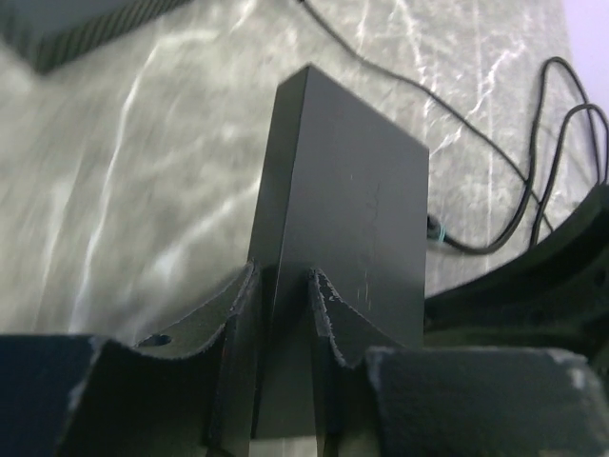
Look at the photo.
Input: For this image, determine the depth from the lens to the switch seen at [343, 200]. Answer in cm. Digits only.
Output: 16.6
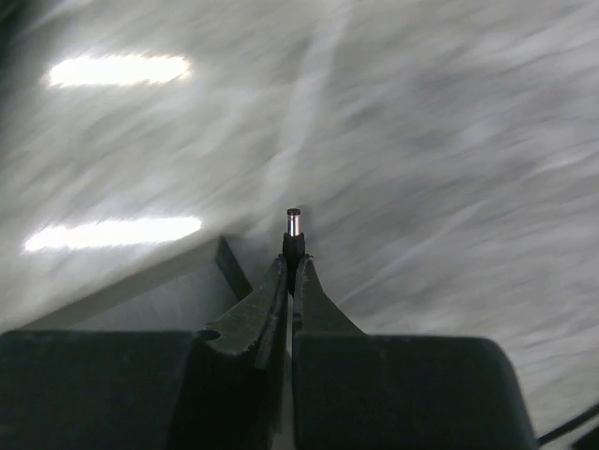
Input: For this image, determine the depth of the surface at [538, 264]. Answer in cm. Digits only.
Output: 16.8
